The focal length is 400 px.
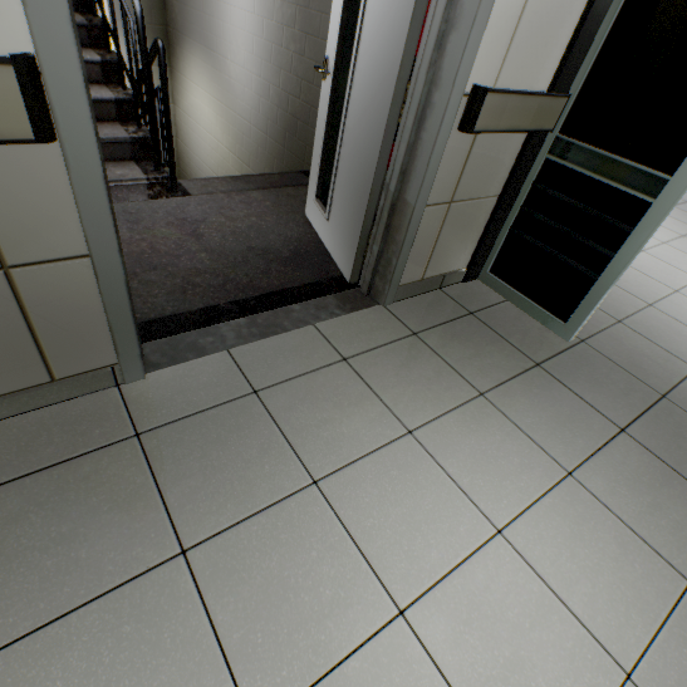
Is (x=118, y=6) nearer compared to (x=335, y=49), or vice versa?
(x=335, y=49)

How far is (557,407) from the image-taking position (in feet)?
6.84

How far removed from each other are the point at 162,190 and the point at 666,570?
351cm

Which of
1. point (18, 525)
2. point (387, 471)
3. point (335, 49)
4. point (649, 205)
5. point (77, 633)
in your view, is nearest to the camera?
point (77, 633)

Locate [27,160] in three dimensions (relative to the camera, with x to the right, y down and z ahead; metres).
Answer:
(-0.85, -0.49, 1.04)

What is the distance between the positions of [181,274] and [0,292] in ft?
3.79

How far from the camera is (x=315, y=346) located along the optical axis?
208 cm

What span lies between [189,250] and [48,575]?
6.22 feet

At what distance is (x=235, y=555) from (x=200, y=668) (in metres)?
0.29

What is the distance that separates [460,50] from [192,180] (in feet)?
7.86

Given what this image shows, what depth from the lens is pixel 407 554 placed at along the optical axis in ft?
4.52

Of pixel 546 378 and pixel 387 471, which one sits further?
pixel 546 378

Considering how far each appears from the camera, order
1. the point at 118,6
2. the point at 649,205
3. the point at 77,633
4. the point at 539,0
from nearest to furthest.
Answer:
the point at 77,633, the point at 539,0, the point at 649,205, the point at 118,6

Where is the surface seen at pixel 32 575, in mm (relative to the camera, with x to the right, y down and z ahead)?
(-907, 676, 1106)

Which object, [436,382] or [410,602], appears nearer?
[410,602]

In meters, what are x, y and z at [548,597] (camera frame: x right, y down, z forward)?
(0.68, 0.86, 1.37)

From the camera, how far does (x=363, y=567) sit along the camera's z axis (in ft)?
4.32

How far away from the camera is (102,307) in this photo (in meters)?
1.42

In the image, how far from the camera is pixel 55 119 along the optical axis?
3.31ft

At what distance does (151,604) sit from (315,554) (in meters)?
0.51

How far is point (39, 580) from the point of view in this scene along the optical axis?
110 cm

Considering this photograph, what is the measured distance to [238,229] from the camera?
284 cm

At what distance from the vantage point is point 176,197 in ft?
9.92
